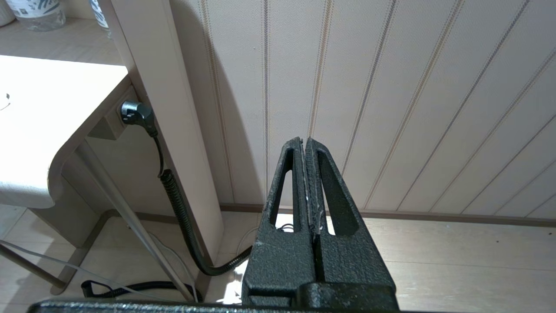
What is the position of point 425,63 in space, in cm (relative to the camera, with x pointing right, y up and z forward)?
(34.2, 22.1, 65.2)

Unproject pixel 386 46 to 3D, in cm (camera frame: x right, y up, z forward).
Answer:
(23.9, 24.9, 62.2)

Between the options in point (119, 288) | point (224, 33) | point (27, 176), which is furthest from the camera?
point (119, 288)

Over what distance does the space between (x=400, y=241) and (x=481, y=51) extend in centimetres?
81.0

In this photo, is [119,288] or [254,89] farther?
[119,288]

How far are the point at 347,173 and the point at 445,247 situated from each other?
57.8cm

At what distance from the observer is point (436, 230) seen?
119.9cm

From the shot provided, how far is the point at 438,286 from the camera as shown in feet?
3.467

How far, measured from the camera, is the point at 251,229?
118.3 cm

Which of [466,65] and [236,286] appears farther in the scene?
[236,286]

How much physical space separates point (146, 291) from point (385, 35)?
110.5cm

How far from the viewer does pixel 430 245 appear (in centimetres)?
115.8

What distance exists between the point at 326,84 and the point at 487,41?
1.170 feet

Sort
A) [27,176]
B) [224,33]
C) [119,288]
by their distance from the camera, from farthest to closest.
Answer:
[119,288], [224,33], [27,176]

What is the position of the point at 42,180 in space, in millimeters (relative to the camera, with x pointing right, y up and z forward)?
(-264, -25, 309)

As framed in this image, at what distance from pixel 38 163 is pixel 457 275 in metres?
1.316

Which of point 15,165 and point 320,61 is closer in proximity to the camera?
point 15,165

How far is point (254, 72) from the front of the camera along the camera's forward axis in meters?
0.686

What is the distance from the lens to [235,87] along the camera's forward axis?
28.41 inches

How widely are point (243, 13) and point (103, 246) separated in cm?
106.1

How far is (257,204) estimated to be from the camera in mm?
1168

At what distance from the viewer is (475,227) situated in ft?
3.952

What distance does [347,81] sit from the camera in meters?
0.696
